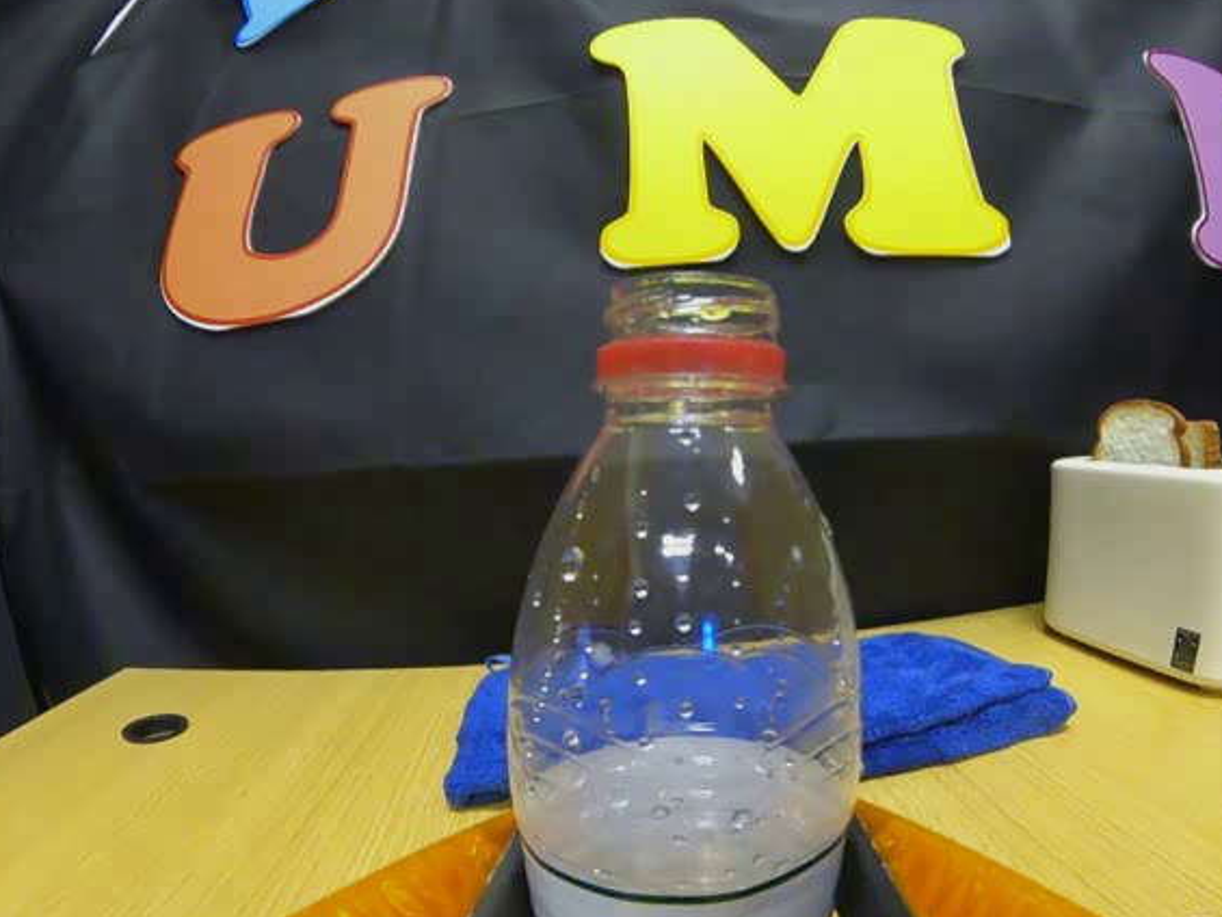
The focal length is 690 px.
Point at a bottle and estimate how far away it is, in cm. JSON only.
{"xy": [686, 699], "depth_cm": 9.3}
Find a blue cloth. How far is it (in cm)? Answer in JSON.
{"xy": [954, 703], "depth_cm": 32.8}
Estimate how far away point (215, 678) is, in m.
0.477
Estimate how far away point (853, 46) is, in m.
0.447
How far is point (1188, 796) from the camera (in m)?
0.239
